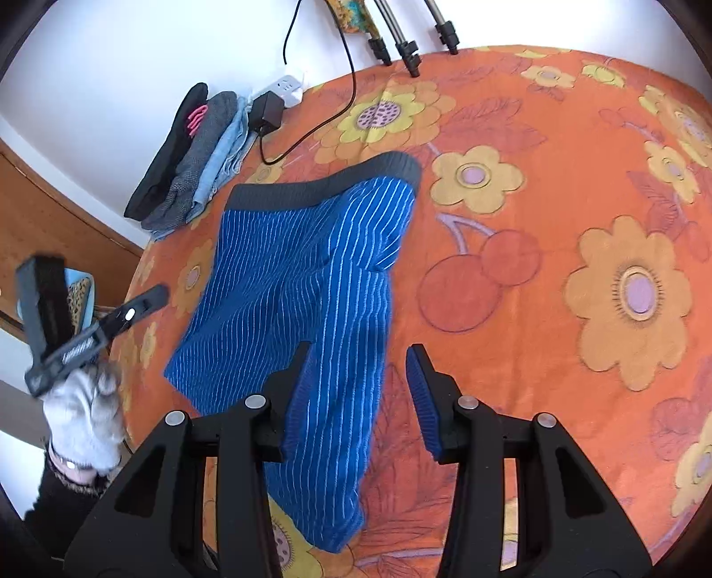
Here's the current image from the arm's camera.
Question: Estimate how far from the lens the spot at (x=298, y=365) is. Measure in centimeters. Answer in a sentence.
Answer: The camera sees the spot at (x=298, y=365) at a depth of 9.6 centimeters.

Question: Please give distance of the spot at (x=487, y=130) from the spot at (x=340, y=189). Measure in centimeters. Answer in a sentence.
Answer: Measured in 3D, the distance from the spot at (x=487, y=130) to the spot at (x=340, y=189) is 13.6 centimeters.

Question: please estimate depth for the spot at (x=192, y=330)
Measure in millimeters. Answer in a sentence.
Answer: In this image, the depth of the spot at (x=192, y=330) is roughly 223 millimeters.

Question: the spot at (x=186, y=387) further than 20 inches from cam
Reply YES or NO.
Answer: NO.

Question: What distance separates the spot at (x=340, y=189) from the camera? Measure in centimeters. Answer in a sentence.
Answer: In this image, the depth of the spot at (x=340, y=189) is roughly 19.4 centimeters.

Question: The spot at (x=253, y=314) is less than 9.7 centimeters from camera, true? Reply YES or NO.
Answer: NO.

